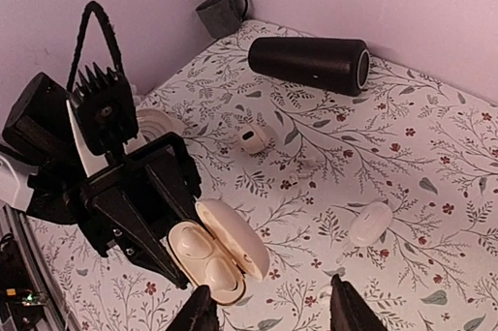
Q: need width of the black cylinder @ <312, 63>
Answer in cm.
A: 8.4 centimetres wide.
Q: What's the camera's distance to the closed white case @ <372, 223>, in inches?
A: Roughly 15.3 inches.
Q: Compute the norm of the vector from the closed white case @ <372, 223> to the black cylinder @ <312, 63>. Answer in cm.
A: About 27.7 centimetres, straight-line.
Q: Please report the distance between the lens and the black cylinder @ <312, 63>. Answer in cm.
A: Close to 53.8 centimetres.
